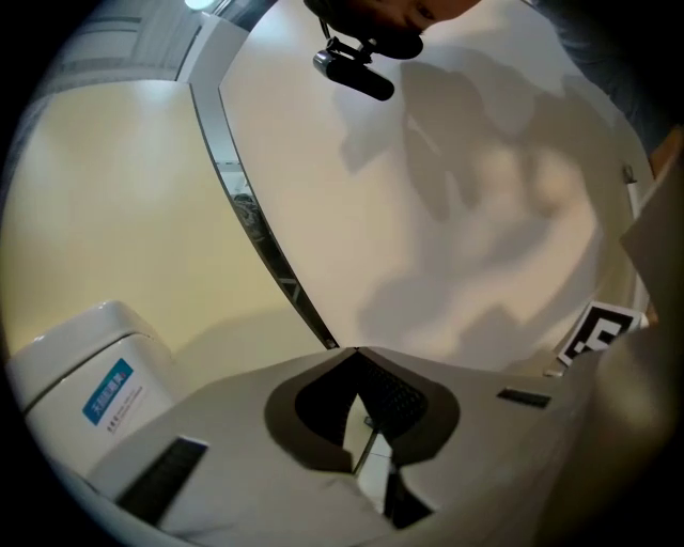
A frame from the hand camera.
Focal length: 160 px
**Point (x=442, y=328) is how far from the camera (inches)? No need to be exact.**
10

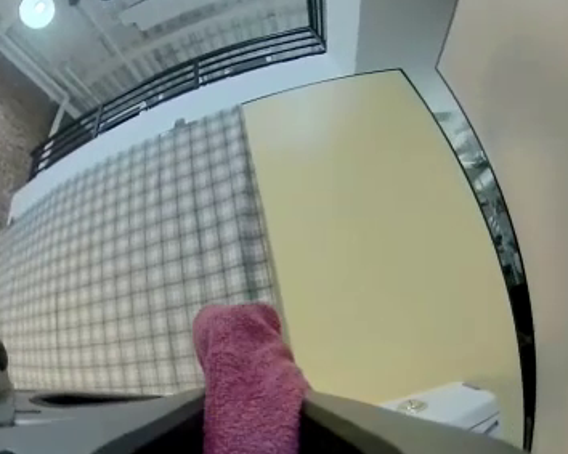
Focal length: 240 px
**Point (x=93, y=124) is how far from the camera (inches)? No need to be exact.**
92

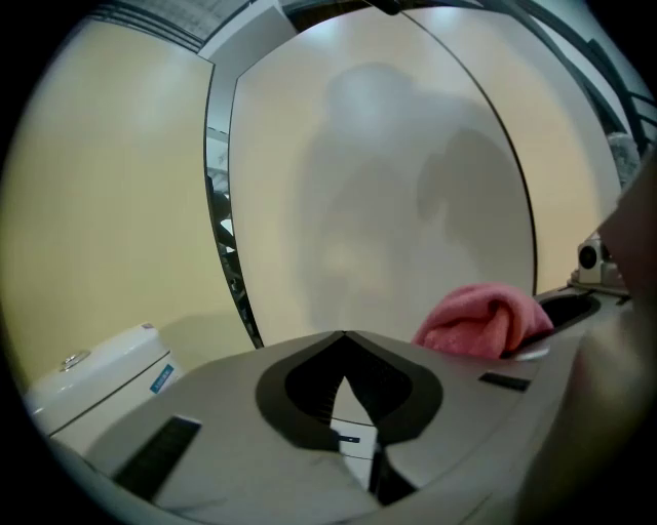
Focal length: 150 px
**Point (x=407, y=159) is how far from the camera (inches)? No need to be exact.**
10

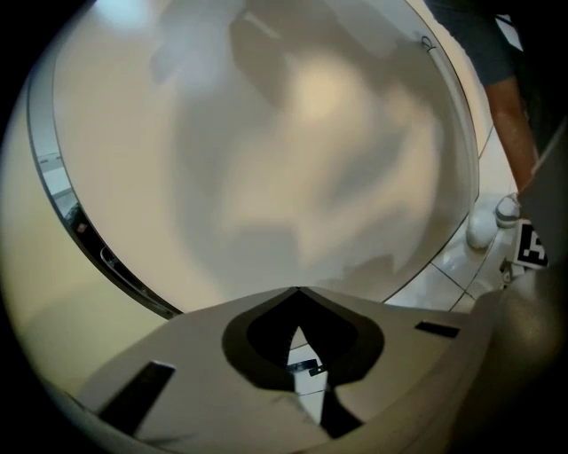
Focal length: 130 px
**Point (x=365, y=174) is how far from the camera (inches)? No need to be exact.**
5

